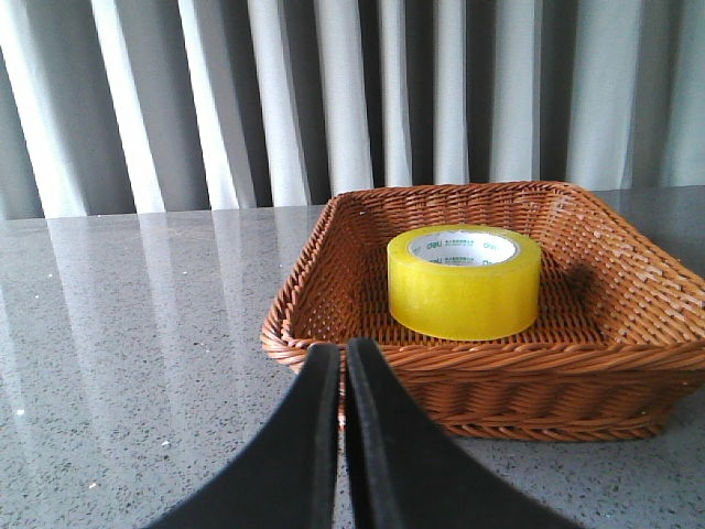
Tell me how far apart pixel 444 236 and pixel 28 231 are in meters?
0.62

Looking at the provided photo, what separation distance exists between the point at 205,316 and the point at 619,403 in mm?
321

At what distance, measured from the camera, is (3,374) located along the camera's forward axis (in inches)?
15.73

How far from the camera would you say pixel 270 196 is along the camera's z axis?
82.6cm

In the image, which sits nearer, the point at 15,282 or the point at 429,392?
the point at 429,392

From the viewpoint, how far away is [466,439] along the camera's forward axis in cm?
29.4

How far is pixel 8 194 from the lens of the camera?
81.6 cm

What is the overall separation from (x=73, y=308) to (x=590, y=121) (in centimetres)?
65.2

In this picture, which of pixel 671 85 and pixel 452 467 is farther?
pixel 671 85

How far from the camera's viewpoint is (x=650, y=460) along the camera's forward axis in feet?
0.90

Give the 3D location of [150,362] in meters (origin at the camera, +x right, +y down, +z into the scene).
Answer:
(-0.149, 0.090, 0.400)

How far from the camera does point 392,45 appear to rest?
0.71 m

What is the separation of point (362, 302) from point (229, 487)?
376 mm

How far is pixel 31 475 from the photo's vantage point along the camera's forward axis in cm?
29.5

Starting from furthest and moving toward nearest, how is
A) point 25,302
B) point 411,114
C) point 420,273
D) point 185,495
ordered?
point 411,114, point 25,302, point 420,273, point 185,495

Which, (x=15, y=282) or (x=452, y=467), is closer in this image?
(x=452, y=467)

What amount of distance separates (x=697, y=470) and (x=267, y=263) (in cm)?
40.9

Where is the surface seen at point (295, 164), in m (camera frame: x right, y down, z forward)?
(-0.082, -0.108, 0.773)

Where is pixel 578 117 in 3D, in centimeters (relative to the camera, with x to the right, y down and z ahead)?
(30.1, -16.4, 72.5)

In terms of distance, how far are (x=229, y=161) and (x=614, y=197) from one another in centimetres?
52.5

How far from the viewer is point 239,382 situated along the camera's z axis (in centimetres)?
36.4

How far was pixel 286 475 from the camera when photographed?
0.218ft

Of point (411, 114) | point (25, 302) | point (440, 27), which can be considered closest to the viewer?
point (25, 302)
